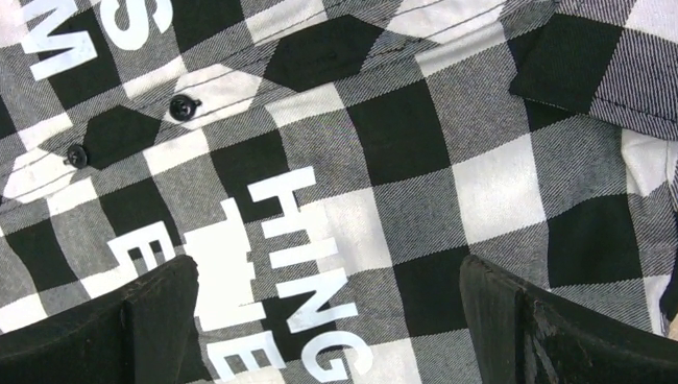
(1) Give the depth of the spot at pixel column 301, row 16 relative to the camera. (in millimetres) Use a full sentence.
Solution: The spot at pixel column 301, row 16 is at a depth of 198mm.
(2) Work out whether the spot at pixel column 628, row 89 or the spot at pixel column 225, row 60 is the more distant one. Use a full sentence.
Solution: Of the spot at pixel column 628, row 89 and the spot at pixel column 225, row 60, the more distant from the viewpoint is the spot at pixel column 225, row 60.
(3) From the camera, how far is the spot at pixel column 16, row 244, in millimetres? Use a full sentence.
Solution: Looking through the camera, the spot at pixel column 16, row 244 is about 256mm away.
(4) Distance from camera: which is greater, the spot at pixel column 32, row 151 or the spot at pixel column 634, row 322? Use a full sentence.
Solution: Of the spot at pixel column 32, row 151 and the spot at pixel column 634, row 322, the camera is farther from the spot at pixel column 32, row 151.
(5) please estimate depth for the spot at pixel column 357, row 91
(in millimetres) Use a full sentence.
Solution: The distance from the camera to the spot at pixel column 357, row 91 is 199mm.
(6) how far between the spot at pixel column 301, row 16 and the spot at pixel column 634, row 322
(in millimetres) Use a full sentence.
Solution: The vector from the spot at pixel column 301, row 16 to the spot at pixel column 634, row 322 has a length of 195mm.
